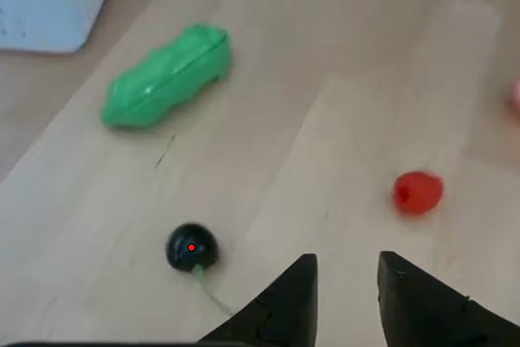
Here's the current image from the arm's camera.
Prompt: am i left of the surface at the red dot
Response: No.

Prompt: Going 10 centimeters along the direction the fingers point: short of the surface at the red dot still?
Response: No.

